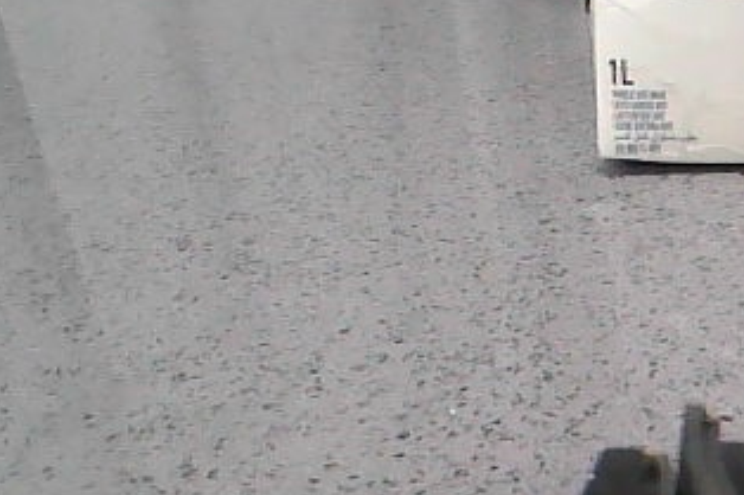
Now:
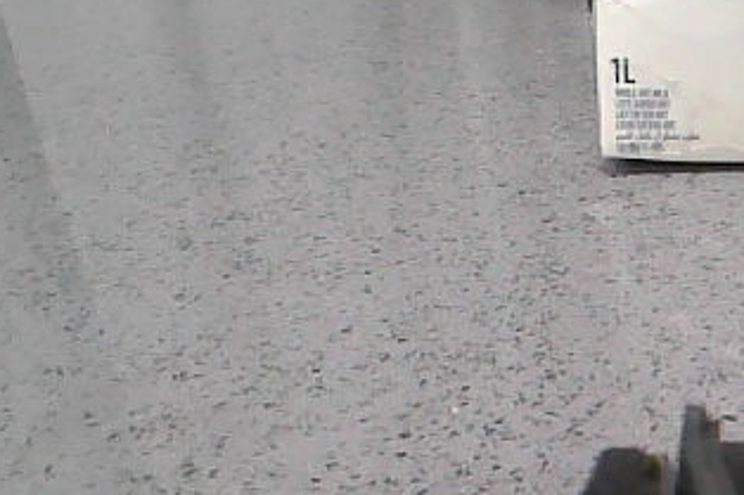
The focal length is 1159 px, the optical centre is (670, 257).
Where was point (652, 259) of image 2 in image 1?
[650, 260]
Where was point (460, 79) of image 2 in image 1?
[458, 80]
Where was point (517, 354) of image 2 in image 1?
[515, 354]
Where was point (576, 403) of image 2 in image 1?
[574, 404]
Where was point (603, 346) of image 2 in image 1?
[600, 347]
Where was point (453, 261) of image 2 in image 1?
[451, 263]
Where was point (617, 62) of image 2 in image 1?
[614, 64]
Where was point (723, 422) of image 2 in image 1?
[721, 423]
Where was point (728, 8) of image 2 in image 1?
[726, 9]
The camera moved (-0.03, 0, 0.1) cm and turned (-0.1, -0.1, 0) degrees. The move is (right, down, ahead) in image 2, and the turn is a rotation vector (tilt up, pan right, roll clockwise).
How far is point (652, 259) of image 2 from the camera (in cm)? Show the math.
In image 1: (650, 260)
Lens distortion: small
With the camera's turn undone = (650, 260) rotated by (0.1, 0.1, 0) degrees = (652, 258)
Disparity in y = 258 - 259 = -1 px, too small to triangulate
Depth ≈ 33.4 cm
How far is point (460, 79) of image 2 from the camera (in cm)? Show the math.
In image 1: (458, 80)
Lens distortion: small
With the camera's turn undone = (458, 80) rotated by (0.1, 0.1, 0) degrees = (460, 78)
Disparity in y = 78 - 79 = -1 px, too small to triangulate
Depth ≈ 49.8 cm
